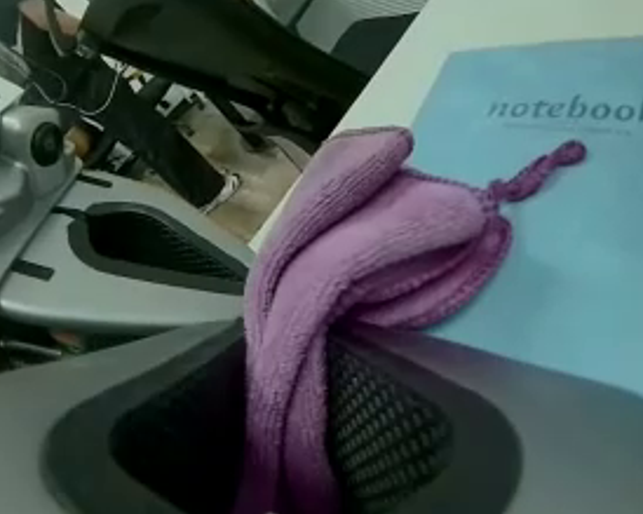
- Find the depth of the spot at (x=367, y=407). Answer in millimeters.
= 92
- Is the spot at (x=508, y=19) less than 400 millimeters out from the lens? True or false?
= True
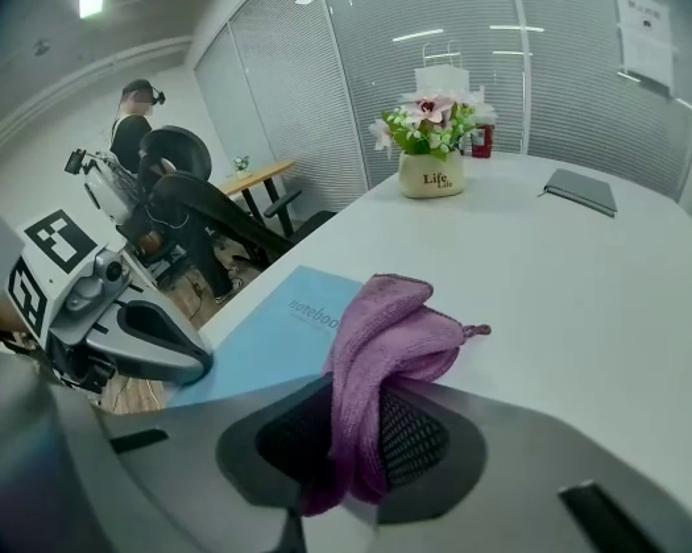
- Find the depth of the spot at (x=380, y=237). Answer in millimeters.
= 272
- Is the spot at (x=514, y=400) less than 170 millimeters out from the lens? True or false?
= True
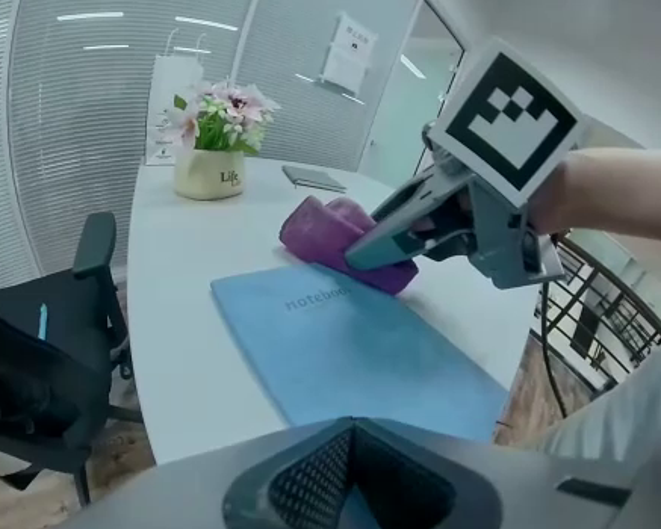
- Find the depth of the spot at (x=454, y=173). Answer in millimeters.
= 129
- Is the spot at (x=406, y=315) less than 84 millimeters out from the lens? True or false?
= False
